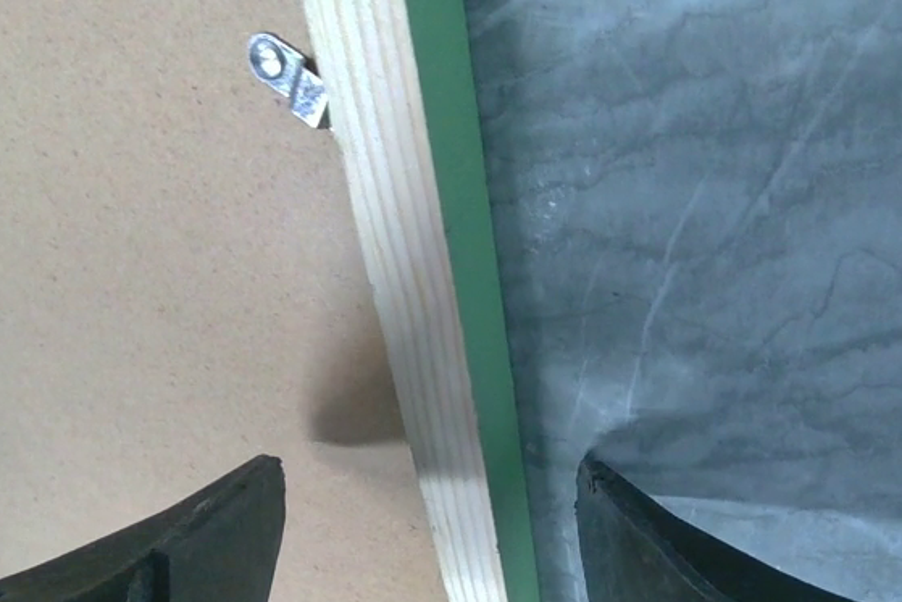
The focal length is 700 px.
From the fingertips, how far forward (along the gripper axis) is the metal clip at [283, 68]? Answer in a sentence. In the pointing direction, the distance still to close between the jaws and the metal clip at [283, 68] is 1.2 in.
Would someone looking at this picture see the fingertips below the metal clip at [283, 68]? Yes.
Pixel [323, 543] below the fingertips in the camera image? Yes.
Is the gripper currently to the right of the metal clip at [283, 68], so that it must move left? yes
